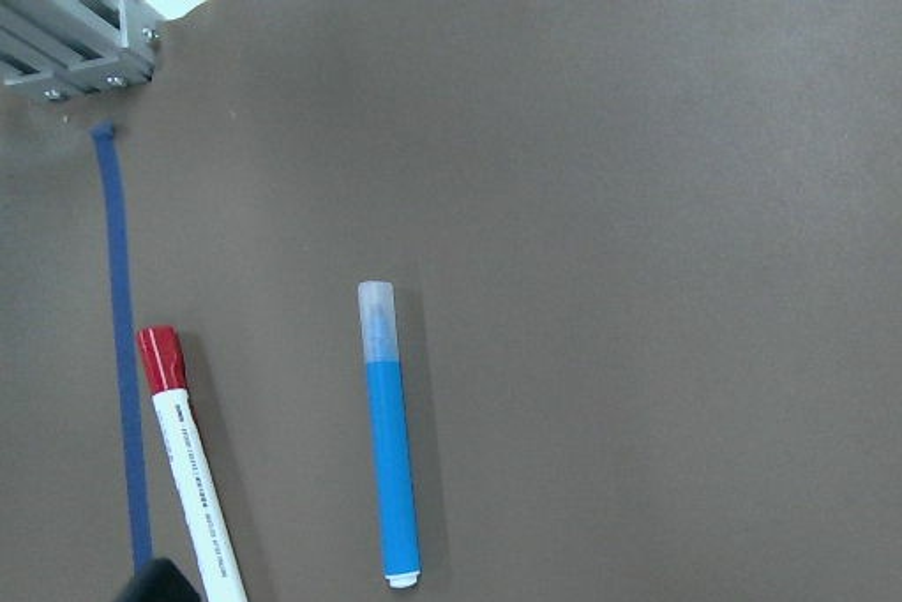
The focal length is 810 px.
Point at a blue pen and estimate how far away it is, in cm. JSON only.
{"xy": [375, 295], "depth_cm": 35.7}
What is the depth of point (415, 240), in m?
0.36
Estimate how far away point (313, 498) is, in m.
0.37
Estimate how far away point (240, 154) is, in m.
0.38
